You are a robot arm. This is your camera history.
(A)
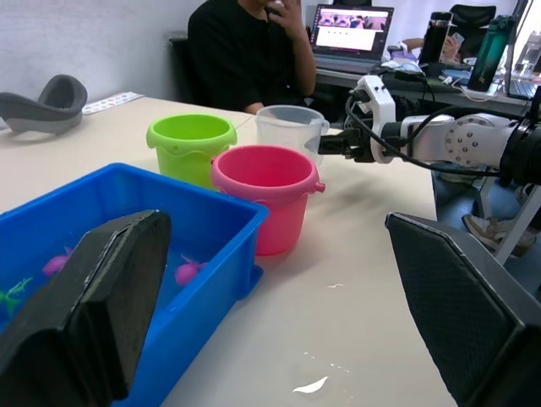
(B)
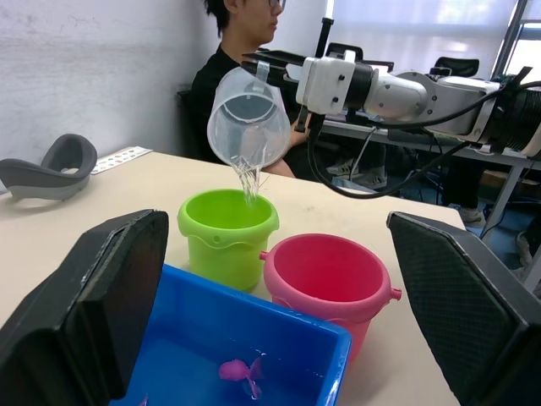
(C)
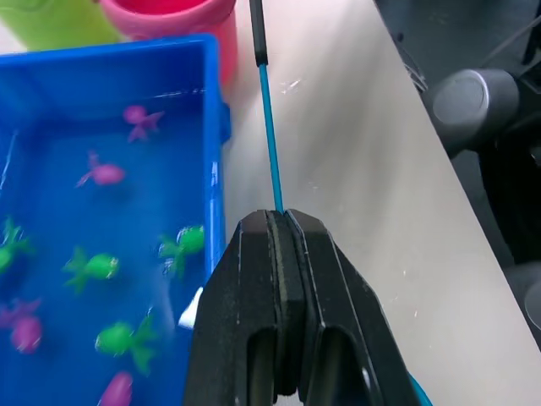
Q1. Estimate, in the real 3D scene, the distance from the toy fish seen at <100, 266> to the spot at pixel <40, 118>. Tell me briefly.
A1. About 6.0 inches apart.

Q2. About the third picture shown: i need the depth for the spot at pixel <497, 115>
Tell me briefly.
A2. 14.5 inches, roughly.

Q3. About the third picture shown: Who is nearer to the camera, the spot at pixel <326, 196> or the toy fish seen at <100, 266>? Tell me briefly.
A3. It's the toy fish seen at <100, 266>.

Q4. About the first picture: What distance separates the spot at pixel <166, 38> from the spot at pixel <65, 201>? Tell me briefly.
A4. I get 33.8 inches.

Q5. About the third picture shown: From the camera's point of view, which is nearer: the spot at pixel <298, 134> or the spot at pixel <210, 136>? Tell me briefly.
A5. Pretty sure it's the spot at pixel <210, 136>.

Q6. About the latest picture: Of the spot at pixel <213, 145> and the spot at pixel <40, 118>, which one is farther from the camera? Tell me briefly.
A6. That would be the spot at pixel <40, 118>.

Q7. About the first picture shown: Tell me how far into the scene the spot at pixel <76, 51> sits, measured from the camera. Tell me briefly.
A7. Close to 30.8 inches.

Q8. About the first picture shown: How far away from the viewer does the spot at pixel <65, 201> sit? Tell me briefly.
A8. Looks like 12.7 inches.

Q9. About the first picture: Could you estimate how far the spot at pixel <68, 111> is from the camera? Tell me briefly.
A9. Approximately 26.4 inches.

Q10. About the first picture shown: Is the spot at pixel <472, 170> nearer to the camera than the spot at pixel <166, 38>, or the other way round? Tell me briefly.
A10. Closer: the spot at pixel <472, 170>

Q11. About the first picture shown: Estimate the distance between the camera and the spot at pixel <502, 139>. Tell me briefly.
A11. The camera is 13.7 inches from the spot at pixel <502, 139>.

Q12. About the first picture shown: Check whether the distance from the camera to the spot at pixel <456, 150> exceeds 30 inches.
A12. no

